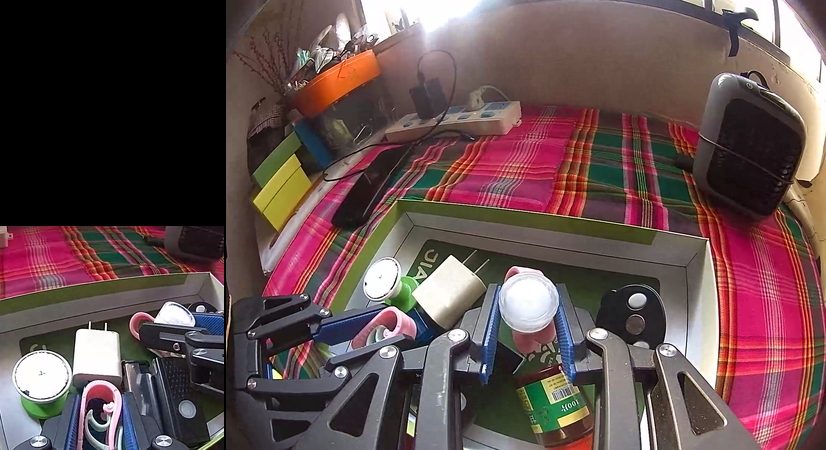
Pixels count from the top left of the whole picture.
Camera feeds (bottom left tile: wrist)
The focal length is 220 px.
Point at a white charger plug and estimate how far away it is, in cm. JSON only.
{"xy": [97, 358], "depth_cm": 14.6}
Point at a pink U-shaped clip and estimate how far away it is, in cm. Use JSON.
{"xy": [100, 385], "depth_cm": 11.7}
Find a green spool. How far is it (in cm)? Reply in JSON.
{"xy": [42, 379], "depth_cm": 11.7}
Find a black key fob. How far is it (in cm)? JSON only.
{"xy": [181, 400], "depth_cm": 13.1}
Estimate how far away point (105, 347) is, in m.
0.153
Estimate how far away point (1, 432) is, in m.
0.117
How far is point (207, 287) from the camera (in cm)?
22.9
